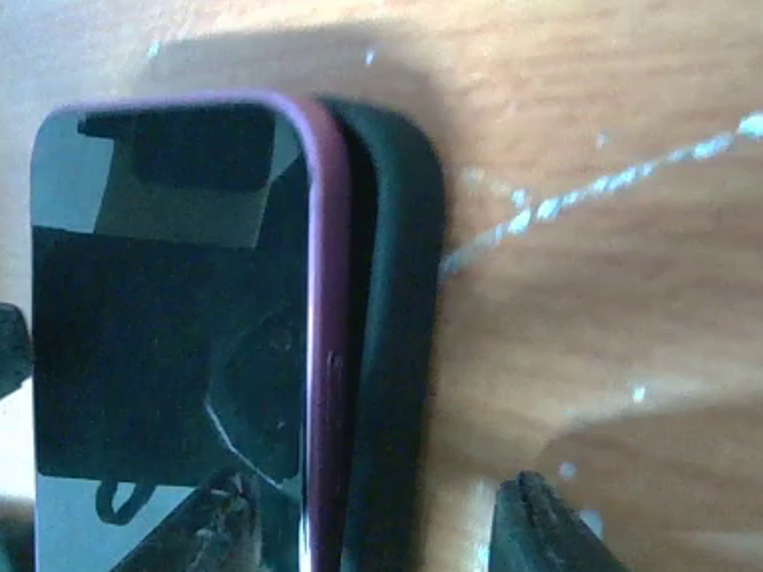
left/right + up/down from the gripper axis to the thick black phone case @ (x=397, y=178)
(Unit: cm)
right by 0.1, up by 3.4

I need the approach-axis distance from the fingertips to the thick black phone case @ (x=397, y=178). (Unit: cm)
2.0

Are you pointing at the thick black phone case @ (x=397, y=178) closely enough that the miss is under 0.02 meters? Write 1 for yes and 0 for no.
0

